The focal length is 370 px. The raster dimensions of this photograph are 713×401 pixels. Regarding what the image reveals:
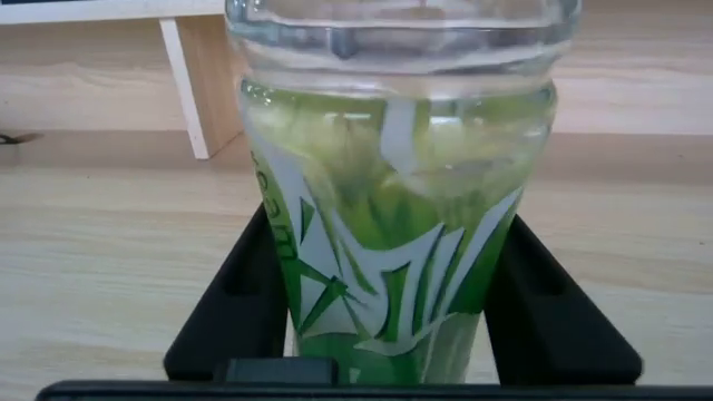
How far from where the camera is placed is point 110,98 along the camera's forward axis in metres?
0.557

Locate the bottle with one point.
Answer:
(390,223)

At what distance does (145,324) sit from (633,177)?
0.460 m

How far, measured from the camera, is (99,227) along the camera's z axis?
0.355 m

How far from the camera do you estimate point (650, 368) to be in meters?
0.205

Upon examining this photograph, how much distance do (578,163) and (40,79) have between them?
0.768 meters

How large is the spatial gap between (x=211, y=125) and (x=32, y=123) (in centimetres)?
38.1

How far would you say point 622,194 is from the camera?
0.351 m

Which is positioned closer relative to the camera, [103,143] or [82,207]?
[82,207]

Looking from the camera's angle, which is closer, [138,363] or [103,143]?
[138,363]

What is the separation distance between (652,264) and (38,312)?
1.487ft

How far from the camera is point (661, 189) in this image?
0.355 m

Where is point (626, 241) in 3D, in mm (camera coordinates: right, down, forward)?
(220, 34, 297)

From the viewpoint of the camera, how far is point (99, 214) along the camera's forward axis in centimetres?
37.9

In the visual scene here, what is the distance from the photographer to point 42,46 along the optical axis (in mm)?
535

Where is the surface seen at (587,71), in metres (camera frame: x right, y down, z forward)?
(0.261, -0.144, 0.411)

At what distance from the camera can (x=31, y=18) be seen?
1.293 ft

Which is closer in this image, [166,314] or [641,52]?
[166,314]
